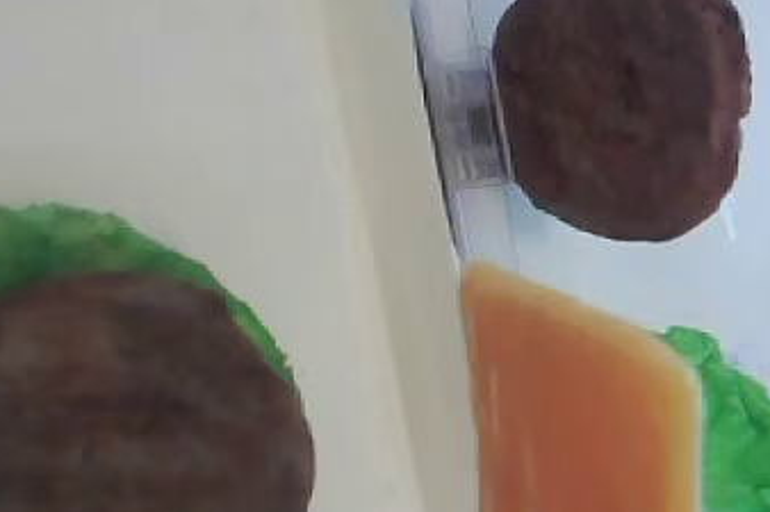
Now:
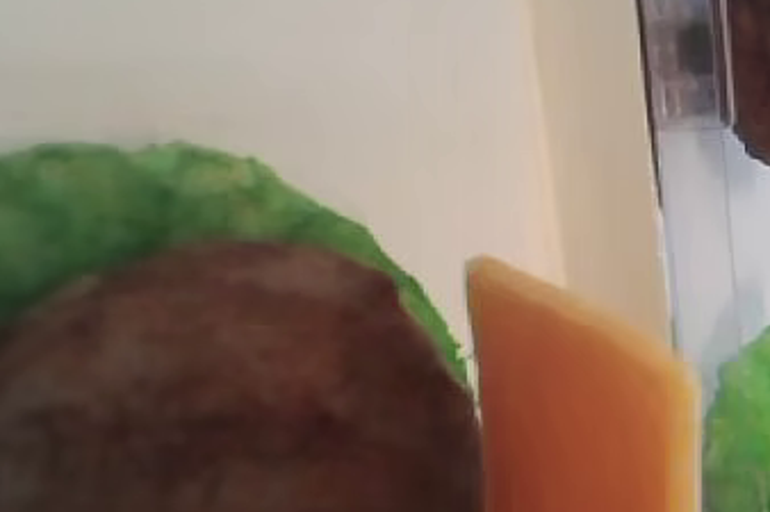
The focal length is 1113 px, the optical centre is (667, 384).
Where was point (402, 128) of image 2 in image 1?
[233, 192]
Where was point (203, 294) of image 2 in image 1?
[76, 308]
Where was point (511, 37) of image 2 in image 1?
[322, 119]
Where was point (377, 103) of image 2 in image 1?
[211, 173]
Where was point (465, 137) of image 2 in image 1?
[288, 198]
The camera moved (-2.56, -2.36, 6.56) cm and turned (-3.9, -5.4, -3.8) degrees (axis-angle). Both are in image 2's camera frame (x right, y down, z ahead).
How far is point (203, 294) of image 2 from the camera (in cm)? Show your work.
Match in image 1: (76, 308)
Lens distortion: small
Without the rotation = (76, 308) rotated by (3.9, 5.4, 3.8) degrees = (209, 202)
Parallax in y = 202 − 294 = -92 px
Pixels from centre = 202 − 384 = -182 px
Depth = (focal length × move down − pixels from centre × move ahead) ÷ parallax = (1113 × (-2.36) − (-182) × 6.56) ÷ (-92) = (-2626.68 − (-1193.92)) ÷ (-92) = -1432.76 ÷ (-92) = 15.6 cm
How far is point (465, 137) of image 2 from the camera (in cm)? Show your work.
Match in image 1: (288, 198)
Lens distortion: small
Without the rotation = (288, 198) rotated by (3.9, 5.4, 3.8) degrees = (413, 104)
Parallax in x = 413 − 465 = -52 px
Pixels from centre = 413 − 667 = -254 px
Depth = (focal length × move right − pixels from centre × move ahead) ÷ parallax = (1113 × (-2.56) − (-254) × 6.56) ÷ (-52) = (-2849.28 − (-1666.24)) ÷ (-52) = -1183.04 ÷ (-52) = 22.8 cm
